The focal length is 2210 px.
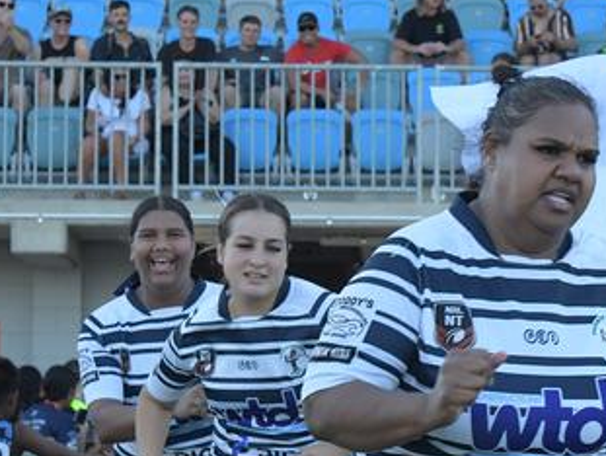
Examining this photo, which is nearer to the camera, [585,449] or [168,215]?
[585,449]

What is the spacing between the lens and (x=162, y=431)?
7759 millimetres

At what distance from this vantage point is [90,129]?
18.6 meters

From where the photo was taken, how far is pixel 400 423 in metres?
4.67

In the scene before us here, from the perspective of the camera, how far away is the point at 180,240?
8.37 meters

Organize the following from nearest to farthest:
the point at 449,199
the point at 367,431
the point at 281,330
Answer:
the point at 367,431 → the point at 281,330 → the point at 449,199

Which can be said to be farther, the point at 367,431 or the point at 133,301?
the point at 133,301

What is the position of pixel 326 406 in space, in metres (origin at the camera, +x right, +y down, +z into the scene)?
(0.05, 0.39, 4.82)

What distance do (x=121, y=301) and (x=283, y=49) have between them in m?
11.9

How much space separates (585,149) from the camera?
504cm

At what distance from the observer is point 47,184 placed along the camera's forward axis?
18.9 meters

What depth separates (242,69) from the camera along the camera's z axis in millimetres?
18629

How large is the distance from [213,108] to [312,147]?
90 centimetres

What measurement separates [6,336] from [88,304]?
31.8 inches

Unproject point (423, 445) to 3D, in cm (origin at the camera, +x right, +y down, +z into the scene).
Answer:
(27, 48, 489)

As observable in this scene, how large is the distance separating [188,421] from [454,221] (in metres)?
3.22

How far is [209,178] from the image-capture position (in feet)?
60.9

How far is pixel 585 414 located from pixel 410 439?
455mm

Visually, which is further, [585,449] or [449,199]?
[449,199]

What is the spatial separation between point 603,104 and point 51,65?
1107cm

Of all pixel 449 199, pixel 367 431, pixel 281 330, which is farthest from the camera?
pixel 449 199

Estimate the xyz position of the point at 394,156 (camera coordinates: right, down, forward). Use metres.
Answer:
(0.77, -0.60, 18.70)

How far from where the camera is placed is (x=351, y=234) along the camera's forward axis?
63.2 feet
